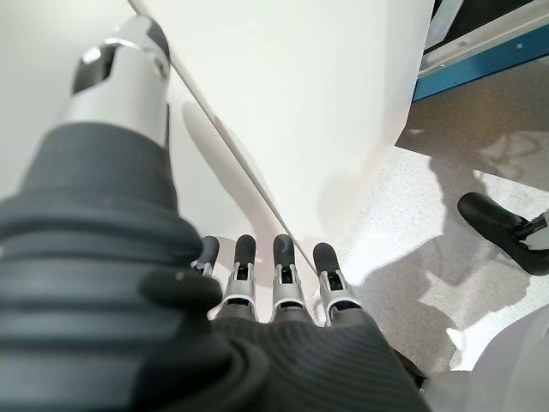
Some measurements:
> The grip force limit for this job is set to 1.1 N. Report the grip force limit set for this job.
The grip force limit is 1.1 N.
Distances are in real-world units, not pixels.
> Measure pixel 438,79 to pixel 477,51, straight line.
Approx. 2.7 in
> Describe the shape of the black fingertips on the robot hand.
They are elongated with rounded ends.
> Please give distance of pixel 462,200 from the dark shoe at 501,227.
Approx. 3.1 in
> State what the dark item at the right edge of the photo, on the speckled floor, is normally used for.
Covering and protecting a foot
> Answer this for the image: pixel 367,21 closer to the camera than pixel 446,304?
Yep
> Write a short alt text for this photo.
Robot hand over a white surface
